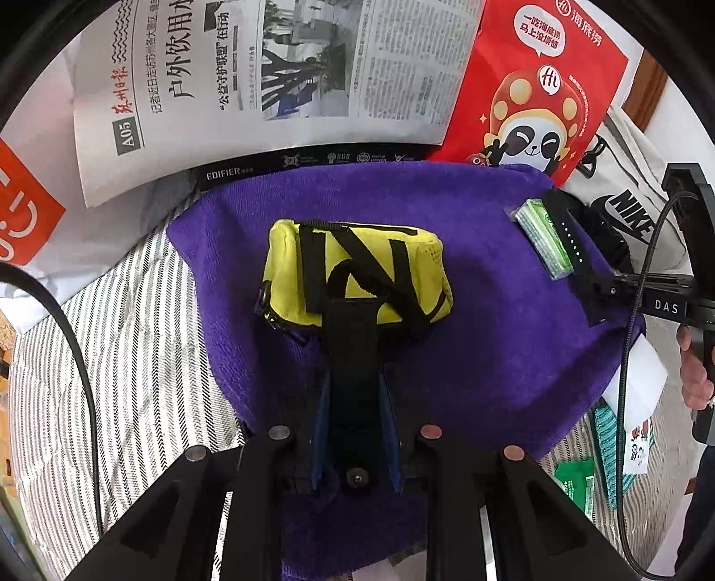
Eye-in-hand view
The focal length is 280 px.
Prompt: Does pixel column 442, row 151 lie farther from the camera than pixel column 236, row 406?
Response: Yep

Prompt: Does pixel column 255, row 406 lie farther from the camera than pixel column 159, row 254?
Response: Nope

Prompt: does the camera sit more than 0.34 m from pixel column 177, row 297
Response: Nope

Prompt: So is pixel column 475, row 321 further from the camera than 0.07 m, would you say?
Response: Yep

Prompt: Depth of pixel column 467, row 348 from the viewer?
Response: Close to 0.151 m.

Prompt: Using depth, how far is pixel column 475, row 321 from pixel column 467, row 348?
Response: ~0.021 m

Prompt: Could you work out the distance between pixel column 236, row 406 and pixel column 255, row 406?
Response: Approximately 0.007 m.

